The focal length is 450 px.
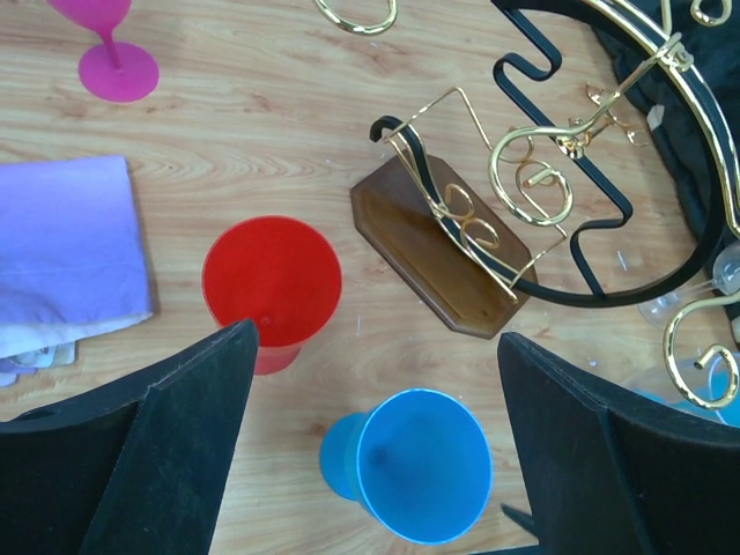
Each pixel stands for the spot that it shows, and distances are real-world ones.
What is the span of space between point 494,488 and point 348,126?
41.2 cm

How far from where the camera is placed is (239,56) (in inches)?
20.08

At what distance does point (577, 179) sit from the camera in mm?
580

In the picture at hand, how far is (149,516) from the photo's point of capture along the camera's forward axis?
0.272ft

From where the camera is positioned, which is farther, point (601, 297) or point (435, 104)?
point (435, 104)

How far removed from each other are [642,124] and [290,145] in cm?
50.4

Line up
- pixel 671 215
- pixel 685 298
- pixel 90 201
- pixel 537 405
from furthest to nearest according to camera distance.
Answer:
pixel 671 215
pixel 685 298
pixel 90 201
pixel 537 405

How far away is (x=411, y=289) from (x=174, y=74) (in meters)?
0.344

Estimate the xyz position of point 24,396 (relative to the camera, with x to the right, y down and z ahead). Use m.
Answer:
(-0.284, 0.092, 0.360)

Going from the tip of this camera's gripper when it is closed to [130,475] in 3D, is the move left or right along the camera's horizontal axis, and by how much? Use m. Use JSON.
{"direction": "left", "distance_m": 0.041}

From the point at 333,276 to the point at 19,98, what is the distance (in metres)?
0.392

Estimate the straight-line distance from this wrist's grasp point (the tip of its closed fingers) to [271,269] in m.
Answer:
0.190

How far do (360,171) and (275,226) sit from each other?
0.238 m

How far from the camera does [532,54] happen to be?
24.85 inches

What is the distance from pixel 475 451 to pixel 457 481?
26 mm

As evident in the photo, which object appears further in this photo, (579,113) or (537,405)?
(579,113)

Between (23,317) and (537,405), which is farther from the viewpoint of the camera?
(23,317)

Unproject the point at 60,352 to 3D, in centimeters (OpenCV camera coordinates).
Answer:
(-26.1, 5.8, 36.9)

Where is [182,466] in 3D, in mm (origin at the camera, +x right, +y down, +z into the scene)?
(-42, 40, 96)

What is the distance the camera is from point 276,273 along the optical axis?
1.064 ft

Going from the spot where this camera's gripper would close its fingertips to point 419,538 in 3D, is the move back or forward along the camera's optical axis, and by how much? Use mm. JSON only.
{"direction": "forward", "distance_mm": 97}

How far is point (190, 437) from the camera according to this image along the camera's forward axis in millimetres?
99

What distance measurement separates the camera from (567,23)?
2.204ft

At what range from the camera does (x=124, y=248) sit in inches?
15.36

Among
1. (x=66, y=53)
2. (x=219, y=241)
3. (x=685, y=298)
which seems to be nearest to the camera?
(x=219, y=241)

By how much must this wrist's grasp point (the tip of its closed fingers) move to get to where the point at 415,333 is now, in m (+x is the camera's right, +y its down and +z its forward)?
(0.040, 0.034, 0.311)

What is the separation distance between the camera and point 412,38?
1.913 ft
